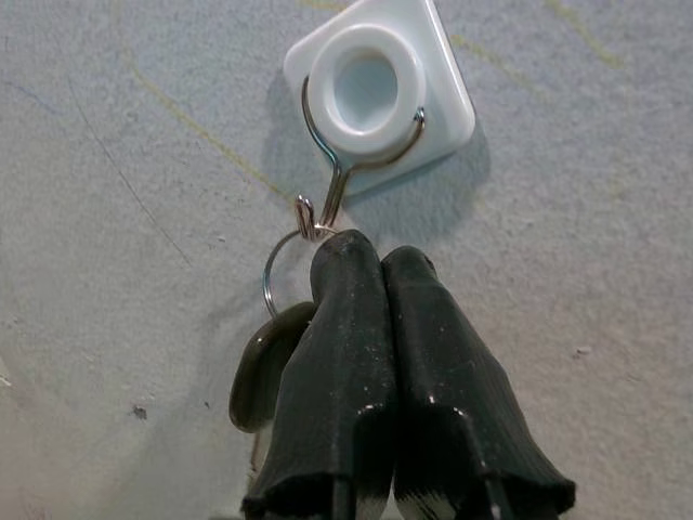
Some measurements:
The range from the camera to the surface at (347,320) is 73 millimetres.
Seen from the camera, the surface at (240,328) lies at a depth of 146 millimetres.
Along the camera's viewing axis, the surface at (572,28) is 90 millimetres out.
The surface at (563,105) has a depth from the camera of 94 millimetres.
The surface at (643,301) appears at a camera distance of 98 millimetres.
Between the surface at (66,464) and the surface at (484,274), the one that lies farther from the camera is the surface at (66,464).
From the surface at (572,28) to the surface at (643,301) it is 61 millimetres.
